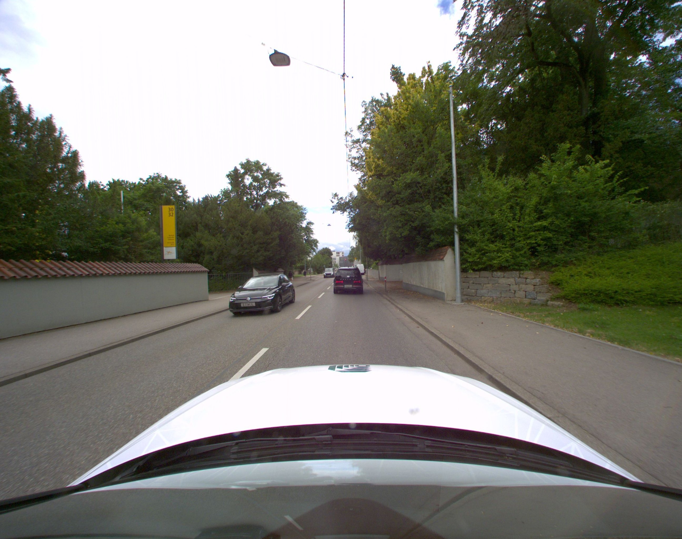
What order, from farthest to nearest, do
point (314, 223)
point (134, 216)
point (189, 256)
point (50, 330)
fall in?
point (314, 223), point (189, 256), point (134, 216), point (50, 330)

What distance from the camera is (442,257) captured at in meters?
10.3

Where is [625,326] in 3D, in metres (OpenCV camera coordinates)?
(5.93, 1.22, 5.40)

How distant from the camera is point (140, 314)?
399 inches

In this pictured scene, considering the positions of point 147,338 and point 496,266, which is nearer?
point 147,338

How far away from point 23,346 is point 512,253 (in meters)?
13.7

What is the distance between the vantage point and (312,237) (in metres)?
60.1

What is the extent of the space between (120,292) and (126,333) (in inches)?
138

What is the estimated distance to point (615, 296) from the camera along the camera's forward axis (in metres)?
7.00

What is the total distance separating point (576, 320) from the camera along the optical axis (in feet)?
19.9

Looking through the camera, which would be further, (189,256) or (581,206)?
(189,256)

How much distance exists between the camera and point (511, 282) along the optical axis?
8868 millimetres

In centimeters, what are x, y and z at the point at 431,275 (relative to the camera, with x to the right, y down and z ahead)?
(401, 37, 1198)

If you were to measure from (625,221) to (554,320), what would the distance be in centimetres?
685

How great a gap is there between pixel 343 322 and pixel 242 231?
18337 mm

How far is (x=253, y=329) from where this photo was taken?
268 inches

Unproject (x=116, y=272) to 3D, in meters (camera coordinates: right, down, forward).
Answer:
(-8.28, 0.16, 9.23)

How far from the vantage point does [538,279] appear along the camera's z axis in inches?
322

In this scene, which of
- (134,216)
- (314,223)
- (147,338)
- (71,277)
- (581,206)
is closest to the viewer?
(147,338)

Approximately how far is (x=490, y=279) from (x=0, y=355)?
12938mm

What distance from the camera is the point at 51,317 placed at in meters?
7.15

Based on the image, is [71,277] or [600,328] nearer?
[600,328]

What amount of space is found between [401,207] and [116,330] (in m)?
11.3
